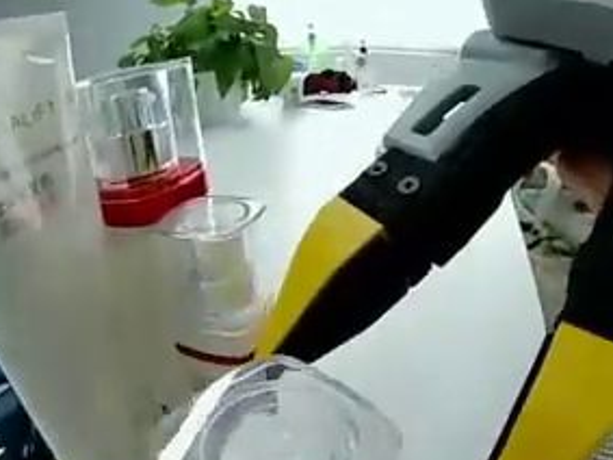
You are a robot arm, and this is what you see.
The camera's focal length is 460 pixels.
Looking through the camera, the spot at pixel (217, 103) is about 95 centimeters away.
In camera coordinates, the red collar located at (152, 196) has a depth of 13 centimeters.
Straight-line distance, the red collar located at (152, 196) to the dark flat sachet located at (7, 432): 18 centimeters.
Relative to the camera, the potted plant located at (219, 42) sits at a depth of 90 centimeters.
Measured from the camera, the dark flat sachet located at (7, 432) is 19 centimeters away.
As for the spot at pixel (338, 146) and the spot at pixel (386, 107), the farther away is the spot at pixel (386, 107).
From where the picture was taken, the spot at pixel (170, 285) is about 13 centimeters away.
